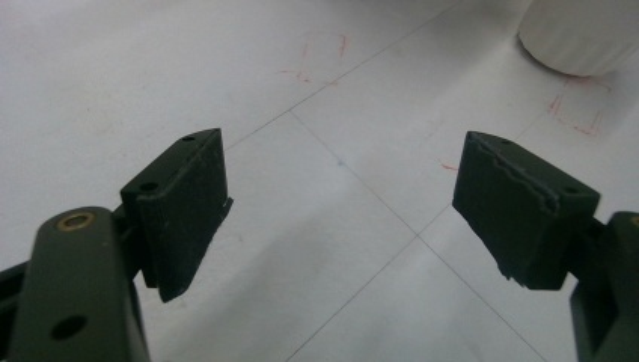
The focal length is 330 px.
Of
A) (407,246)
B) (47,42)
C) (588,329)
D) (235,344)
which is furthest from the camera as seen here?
(47,42)

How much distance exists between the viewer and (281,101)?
180 mm

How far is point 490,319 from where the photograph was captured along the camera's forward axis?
13.1 centimetres

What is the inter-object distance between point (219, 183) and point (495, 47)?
0.646 feet

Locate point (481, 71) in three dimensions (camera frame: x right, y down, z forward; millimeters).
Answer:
(98, -66, 197)

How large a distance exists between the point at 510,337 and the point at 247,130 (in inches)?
5.86

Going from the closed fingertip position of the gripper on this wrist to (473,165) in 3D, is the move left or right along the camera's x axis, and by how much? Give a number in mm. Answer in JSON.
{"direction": "right", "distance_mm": 41}

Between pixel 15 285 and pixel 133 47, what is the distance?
0.571 feet

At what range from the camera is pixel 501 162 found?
0.085 metres

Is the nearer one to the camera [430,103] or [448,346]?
[448,346]

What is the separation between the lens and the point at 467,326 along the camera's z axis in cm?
13.0

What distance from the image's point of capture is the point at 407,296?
0.134 metres

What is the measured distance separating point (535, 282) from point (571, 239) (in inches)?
0.54

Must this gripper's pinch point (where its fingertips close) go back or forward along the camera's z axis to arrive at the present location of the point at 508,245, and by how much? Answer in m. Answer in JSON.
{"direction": "back", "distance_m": 0.023}

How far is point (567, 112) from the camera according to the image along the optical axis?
18.4cm

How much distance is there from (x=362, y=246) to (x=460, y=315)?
48 mm

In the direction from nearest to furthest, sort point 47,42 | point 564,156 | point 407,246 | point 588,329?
1. point 588,329
2. point 407,246
3. point 564,156
4. point 47,42

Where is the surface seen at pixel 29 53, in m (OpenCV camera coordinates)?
(-0.168, -0.074, 0.189)

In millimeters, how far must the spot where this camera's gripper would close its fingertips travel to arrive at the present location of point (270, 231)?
53

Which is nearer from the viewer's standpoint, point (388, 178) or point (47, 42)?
point (388, 178)

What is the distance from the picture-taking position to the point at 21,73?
0.181 metres

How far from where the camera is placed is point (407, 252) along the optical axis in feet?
0.469

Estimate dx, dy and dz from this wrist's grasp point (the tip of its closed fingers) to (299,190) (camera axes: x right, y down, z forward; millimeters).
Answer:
(-14, 9, 47)

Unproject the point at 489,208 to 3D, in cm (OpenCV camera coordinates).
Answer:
(4.7, 0.8, 9.1)

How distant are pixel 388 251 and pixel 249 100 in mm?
108

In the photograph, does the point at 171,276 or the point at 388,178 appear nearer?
the point at 171,276

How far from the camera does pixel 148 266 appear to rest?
0.076m
